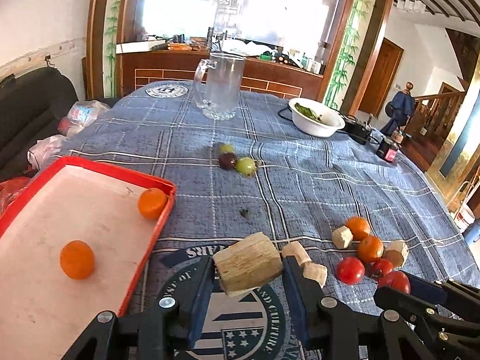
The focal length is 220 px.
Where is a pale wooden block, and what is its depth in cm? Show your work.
Pixel: (251, 263)
Opposite edges: (219, 274), (278, 252)
Size in pixels = sqrt((278 - 219)^2 + (274 - 252)^2) = 63 px
Actual size: about 3.4 cm
Depth = focal length * actual size / size in pixels = 220 * 3.4 / 63 = 11.9 cm
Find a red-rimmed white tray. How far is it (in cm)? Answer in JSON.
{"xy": [92, 199], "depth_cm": 22.0}
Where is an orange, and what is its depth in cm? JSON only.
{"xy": [76, 255], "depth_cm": 14.2}
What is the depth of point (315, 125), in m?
0.457
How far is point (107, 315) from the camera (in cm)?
6.4
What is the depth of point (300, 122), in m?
0.479
